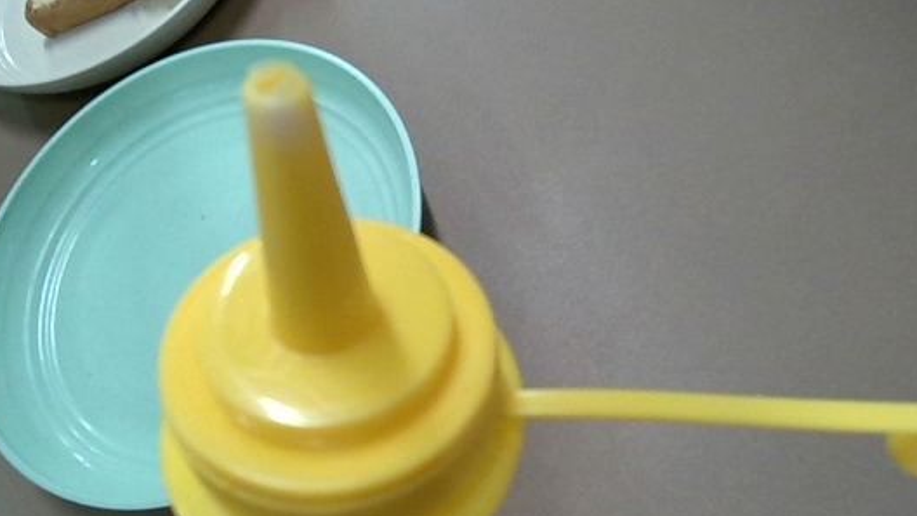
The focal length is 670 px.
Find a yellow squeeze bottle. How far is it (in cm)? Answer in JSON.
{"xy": [341, 430], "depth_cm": 6.1}
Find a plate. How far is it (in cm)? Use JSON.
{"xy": [136, 195], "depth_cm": 30.2}
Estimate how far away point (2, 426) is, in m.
0.253
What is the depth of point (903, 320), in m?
0.205
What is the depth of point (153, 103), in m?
0.305
